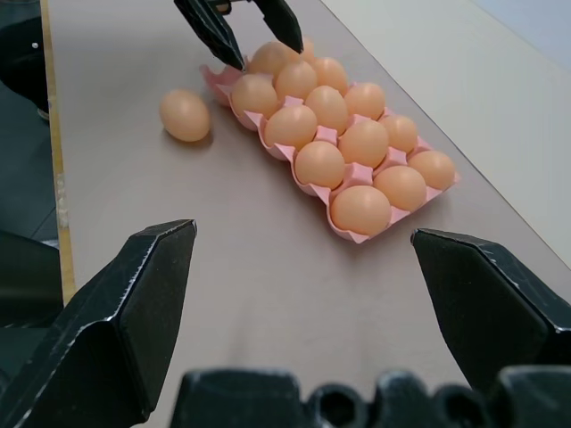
**Give the depth of point (219, 147) relative to the camera. Roughly is fine. Tell me briefly.**
31 cm from the camera.

**Please report the distance between the lens and point (291, 67). Roughly is fine. Tell me briefly.**
Roughly 33 cm.

**Is point (292, 27) nearer the camera than point (242, 343), or is it the reverse? Tell me briefly.**
Point (242, 343) is the nearer one.

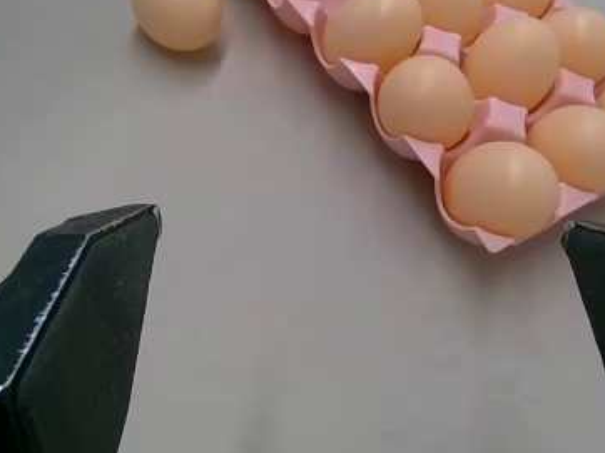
**Give the depth of point (391, 243) relative to the camera. Roughly is fine. Tell me briefly.**
26 cm from the camera.

**Please report the distance between the lens and point (343, 198). Roughly is fine. Tell me briefly.**
Roughly 27 cm.

**Is point (462, 358) nearer the camera than point (348, 184), or is it the reverse? Tell me briefly.**
Point (462, 358) is the nearer one.

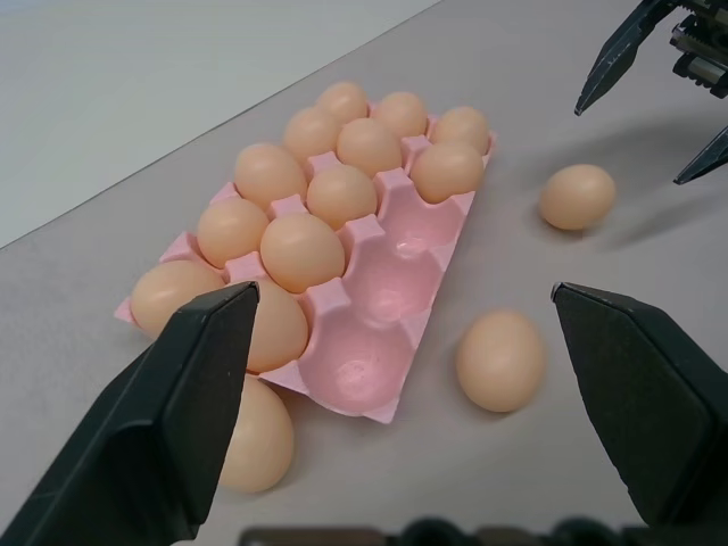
**Give the depth of point (165, 264) relative to the camera. Roughly is fine. Tell me briefly.**
21 cm from the camera.

**Please report the distance between the lens and point (99, 249). Roughly is fine. Tell me briefly.**
Roughly 27 cm.

**Is point (180, 101) nearer the camera than point (146, 234), or is it the reverse? Tell me briefly.**
Point (146, 234) is the nearer one.

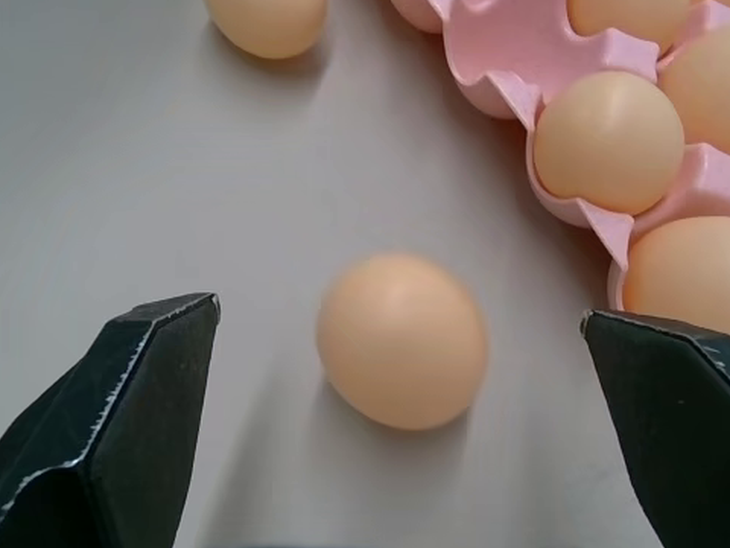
**Give the depth of point (415, 160) relative to the camera. Roughly is fine. Tell me briefly.**
20 cm from the camera.

**Please report the distance between the lens and point (311, 57). Roughly is fine. Tell me briefly.**
Roughly 21 cm.

**Is point (239, 46) nearer the camera than point (169, 457), or is it the reverse? Tell me briefly.**
Point (169, 457) is the nearer one.

